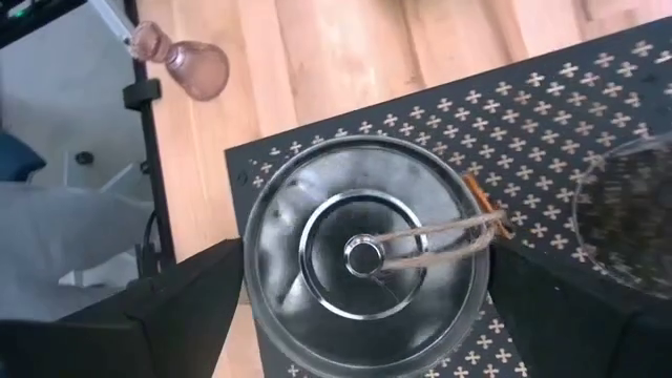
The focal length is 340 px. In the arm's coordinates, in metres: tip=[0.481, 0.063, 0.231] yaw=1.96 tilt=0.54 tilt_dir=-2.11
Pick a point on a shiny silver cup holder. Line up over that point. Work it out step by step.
Shiny silver cup holder: at (361, 252)
Spot straight below the gripper: (365, 248)
Error right in the image ≈ 0.001 m
Error up in the image ≈ -0.001 m
Image right, in the arm's axes = (cos(yaw), sin(yaw)) = (cos(1.96), sin(1.96)) = (-0.379, 0.925)
Image up, in the arm's axes = (-sin(yaw), cos(yaw)) = (-0.925, -0.379)
Move = error right × image right + error up × image up = 0.001 × (-0.379, 0.925) + (-0.001) × (-0.925, -0.379) = (0.001, 0.001) m
Target = tip + move = (0.481, 0.063) + (0.001, 0.001) = (0.482, 0.064) m
Distance to move = √(0.001² + 0.001²) = 0.001 m
Lined up before moving (within 0.02 m)? 0.001 < 0.02, so yes
